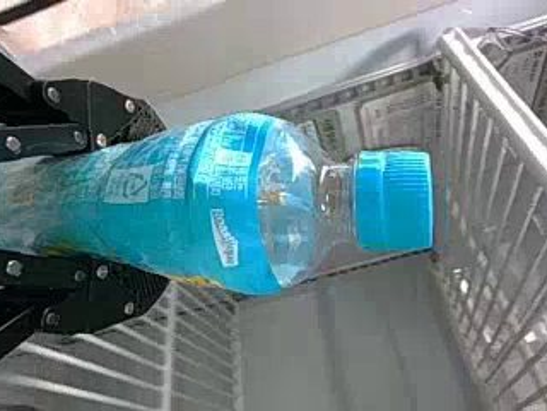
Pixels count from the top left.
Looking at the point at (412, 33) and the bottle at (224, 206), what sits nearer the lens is the bottle at (224, 206).
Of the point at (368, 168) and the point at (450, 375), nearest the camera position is the point at (368, 168).
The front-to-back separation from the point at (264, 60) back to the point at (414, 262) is 0.237m.
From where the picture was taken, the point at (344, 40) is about 0.246m away.
